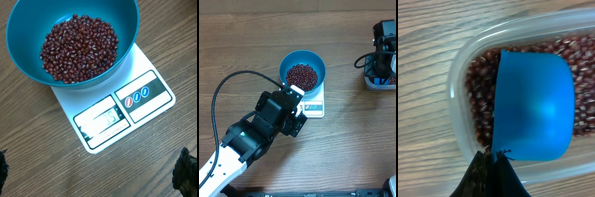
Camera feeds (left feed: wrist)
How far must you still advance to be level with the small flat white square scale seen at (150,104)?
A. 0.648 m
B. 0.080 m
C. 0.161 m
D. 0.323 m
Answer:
C
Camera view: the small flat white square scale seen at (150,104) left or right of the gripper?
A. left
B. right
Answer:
B
